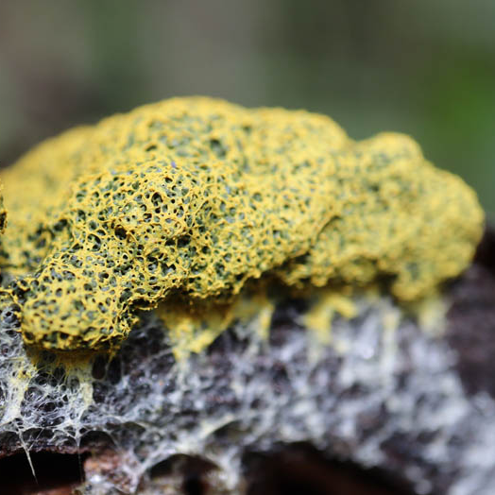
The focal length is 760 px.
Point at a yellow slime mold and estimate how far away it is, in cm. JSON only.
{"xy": [218, 214], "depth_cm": 5.9}
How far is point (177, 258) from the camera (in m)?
0.057
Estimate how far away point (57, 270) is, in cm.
5.5
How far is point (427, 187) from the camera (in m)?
0.071
